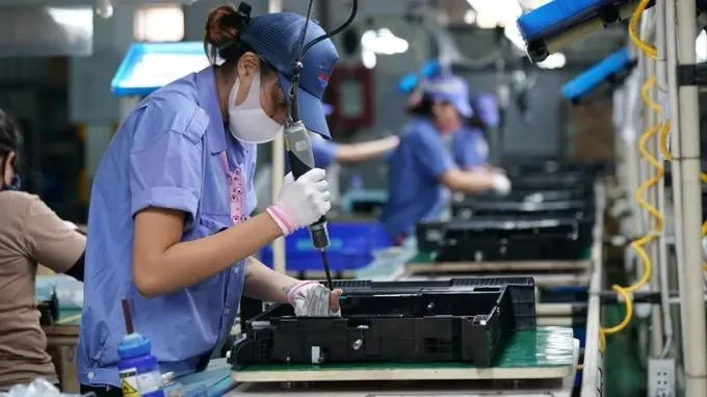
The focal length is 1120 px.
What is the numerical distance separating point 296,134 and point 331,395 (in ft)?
1.94

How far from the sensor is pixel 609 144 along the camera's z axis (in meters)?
13.5

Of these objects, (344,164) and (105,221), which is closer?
(105,221)

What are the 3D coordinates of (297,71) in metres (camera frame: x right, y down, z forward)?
(-0.13, -0.29, 2.56)

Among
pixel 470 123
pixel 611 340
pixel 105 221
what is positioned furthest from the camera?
pixel 470 123

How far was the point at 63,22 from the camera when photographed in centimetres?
395

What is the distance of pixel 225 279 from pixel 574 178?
6555 millimetres

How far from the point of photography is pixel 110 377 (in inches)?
101

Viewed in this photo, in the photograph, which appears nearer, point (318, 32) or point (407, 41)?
point (318, 32)

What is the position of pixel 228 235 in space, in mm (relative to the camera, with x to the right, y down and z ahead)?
(-273, 81, 2439)

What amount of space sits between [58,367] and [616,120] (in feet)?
22.5

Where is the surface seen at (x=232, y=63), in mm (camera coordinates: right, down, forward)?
(-295, -327, 2719)

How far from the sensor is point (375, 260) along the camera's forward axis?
586cm

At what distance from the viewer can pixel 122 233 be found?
256cm

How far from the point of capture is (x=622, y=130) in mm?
8898

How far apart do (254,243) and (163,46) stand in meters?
1.81

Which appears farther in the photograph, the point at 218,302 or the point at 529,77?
the point at 529,77

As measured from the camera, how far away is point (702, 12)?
2.92 meters

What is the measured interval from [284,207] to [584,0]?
1.00m

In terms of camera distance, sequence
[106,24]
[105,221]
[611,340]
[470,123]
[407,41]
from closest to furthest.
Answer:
[105,221] → [106,24] → [611,340] → [407,41] → [470,123]

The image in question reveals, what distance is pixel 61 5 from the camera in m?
3.86

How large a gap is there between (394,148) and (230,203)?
18.8ft

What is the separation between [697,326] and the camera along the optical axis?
2.60 m
